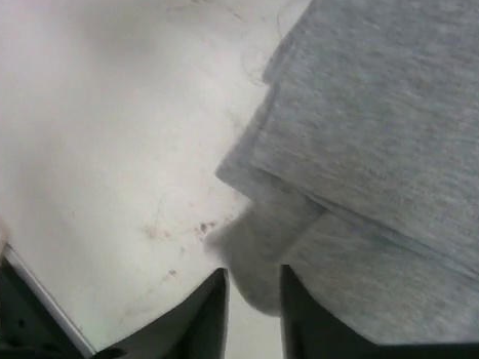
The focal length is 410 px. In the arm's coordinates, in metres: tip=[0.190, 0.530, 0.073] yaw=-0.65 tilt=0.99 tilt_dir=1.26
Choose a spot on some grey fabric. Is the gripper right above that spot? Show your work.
Grey fabric: pixel (421, 129)
Where the gripper would land: (291, 268)
Offset right in the picture ≈ 0.057 m
Offset up in the picture ≈ 0.052 m
Picture right, in the arm's axes = (cos(yaw), sin(yaw)) = (cos(-0.65), sin(-0.65)) = (0.796, -0.605)
Picture up, in the arm's axes = (-sin(yaw), cos(yaw)) = (0.605, 0.796)
Move = offset right · picture right + offset up · picture up = 0.057 · (0.796, -0.605) + 0.052 · (0.605, 0.796) = (0.077, 0.007) m
New position = tip + move = (0.190, 0.530) + (0.077, 0.007) = (0.267, 0.537) m
Length of the move = √(0.077² + 0.007²) = 0.077 m
Lined up (within 0.02 m)? 0.077 ≥ 0.02, so no
